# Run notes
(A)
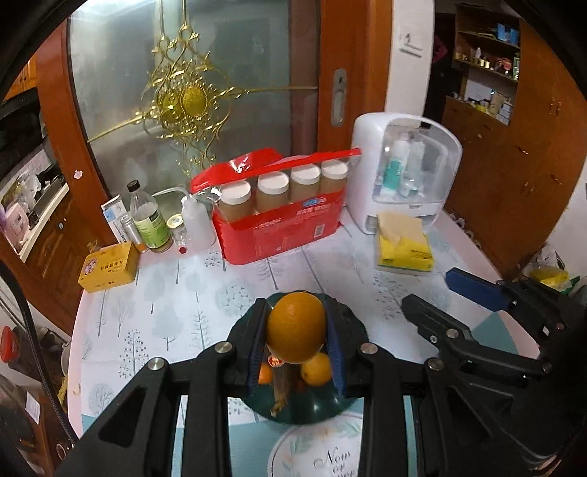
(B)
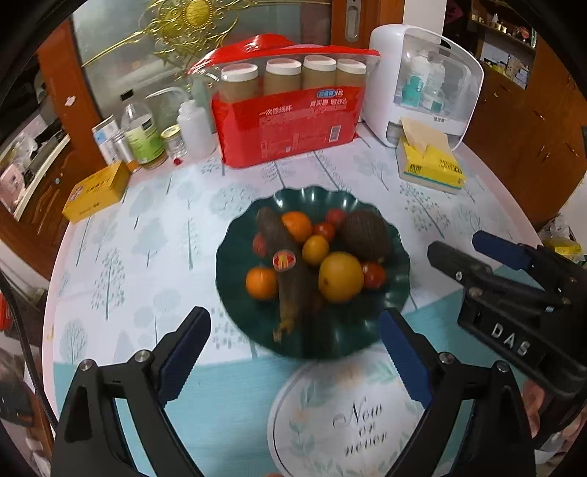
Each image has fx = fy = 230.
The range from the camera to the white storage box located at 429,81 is 34.1 cm.
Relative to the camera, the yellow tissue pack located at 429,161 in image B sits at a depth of 33.5 cm.
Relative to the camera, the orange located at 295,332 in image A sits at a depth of 9.6 cm.
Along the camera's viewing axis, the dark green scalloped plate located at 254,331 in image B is 22.6 cm out.
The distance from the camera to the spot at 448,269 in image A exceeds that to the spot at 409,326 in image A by 8.9 cm.
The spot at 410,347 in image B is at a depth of 7.7 cm.
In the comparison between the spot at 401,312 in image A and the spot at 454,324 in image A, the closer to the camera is the spot at 454,324 in image A.
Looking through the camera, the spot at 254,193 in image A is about 38.1 cm away.
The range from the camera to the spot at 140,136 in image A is 40.9 cm.
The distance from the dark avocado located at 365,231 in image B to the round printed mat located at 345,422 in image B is 21.9 cm.
